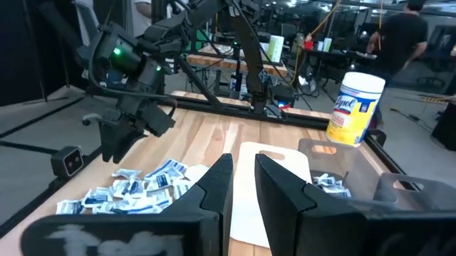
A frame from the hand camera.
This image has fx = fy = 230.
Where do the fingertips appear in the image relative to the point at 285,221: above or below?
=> above
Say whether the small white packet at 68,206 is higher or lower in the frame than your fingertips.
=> lower
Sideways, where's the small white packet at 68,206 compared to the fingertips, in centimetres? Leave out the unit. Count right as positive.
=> -28.1
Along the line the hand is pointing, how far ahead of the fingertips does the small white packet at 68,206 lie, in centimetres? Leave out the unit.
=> 21.9
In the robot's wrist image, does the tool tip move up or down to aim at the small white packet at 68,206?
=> down
